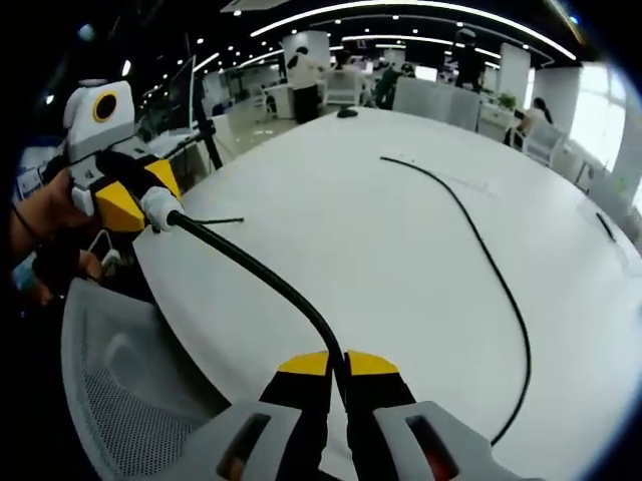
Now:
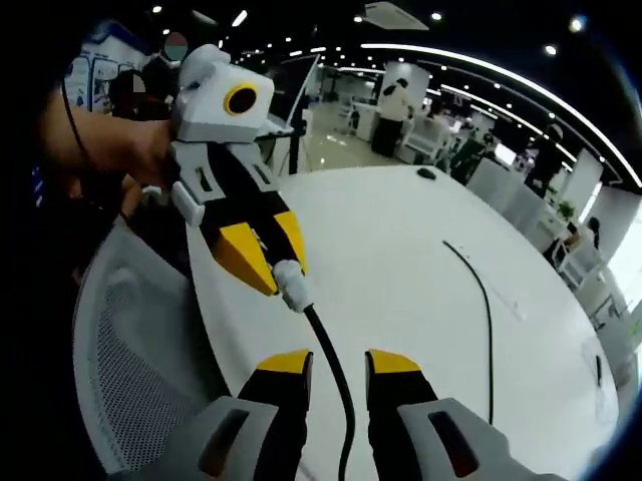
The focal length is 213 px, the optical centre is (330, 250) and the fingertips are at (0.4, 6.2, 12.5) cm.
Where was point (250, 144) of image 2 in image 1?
[130, 138]
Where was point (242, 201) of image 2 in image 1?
[119, 173]
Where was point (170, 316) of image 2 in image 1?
[147, 345]
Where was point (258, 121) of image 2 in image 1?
[128, 117]
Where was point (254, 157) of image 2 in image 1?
[133, 144]
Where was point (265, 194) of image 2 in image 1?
[139, 160]
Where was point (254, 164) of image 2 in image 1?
[133, 148]
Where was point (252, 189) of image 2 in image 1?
[128, 161]
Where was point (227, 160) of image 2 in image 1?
[109, 155]
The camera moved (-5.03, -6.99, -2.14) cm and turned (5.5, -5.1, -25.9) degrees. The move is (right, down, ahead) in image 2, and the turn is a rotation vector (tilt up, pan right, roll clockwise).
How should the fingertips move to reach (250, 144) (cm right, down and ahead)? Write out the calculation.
Same point in image 1: (130, 138)
Lens distortion: too large to triangulate
Depth ≈ 15.0 cm
Right of the camera ≈ -6.6 cm
Down from the camera ≈ -8.6 cm
Offset = (right, down, depth) − fingertips = (-6.6, -8.6, 15.0) − (0.4, 6.2, 12.5) = (-7.0, -14.8, 2.5) cm
Between the fingers? no
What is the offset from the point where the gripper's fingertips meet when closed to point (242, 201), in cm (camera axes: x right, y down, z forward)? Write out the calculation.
Same point in image 1: (119, 173)
Lens distortion: too large to triangulate
Depth ≈ 13.2 cm
Right of the camera ≈ -5.9 cm
Down from the camera ≈ -3.2 cm
Offset = (right, down, depth) − fingertips = (-5.9, -3.2, 13.2) − (0.4, 6.2, 12.5) = (-6.3, -9.4, 0.7) cm
Between the fingers? no
